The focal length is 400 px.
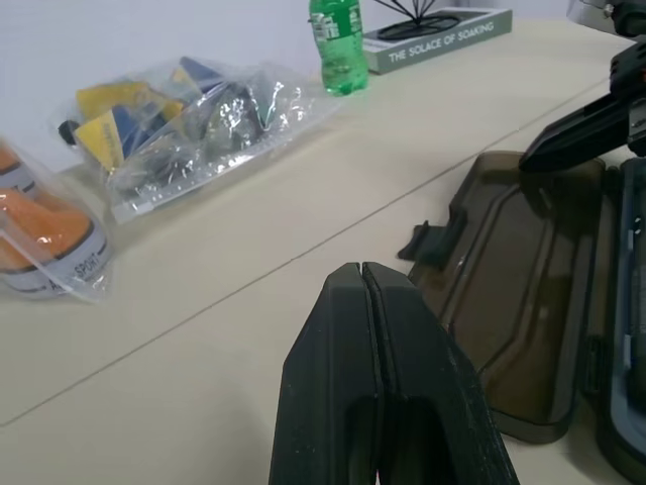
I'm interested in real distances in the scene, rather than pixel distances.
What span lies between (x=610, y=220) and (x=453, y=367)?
0.668 ft

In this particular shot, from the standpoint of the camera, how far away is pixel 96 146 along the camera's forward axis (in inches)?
16.40

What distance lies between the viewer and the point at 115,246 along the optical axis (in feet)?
1.09

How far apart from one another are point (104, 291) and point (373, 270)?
0.848ft

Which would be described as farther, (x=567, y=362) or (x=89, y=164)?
(x=89, y=164)

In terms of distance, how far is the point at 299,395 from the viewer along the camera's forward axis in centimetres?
6.2

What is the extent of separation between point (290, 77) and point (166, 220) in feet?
0.64

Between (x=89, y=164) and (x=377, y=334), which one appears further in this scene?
(x=89, y=164)

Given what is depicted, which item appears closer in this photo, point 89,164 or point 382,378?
point 382,378

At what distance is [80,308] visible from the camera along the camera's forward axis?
0.27m

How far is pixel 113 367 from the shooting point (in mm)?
219

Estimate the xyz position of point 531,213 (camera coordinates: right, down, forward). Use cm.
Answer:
(12.5, -1.9, 23.5)

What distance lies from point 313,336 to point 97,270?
0.896 ft

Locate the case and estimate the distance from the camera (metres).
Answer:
(626, 304), 0.165 metres

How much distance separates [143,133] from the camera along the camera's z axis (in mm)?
379

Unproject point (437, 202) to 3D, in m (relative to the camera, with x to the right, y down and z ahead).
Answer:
(0.081, -0.030, 0.277)

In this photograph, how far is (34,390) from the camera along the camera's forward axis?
0.713 ft

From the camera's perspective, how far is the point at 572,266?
0.645ft
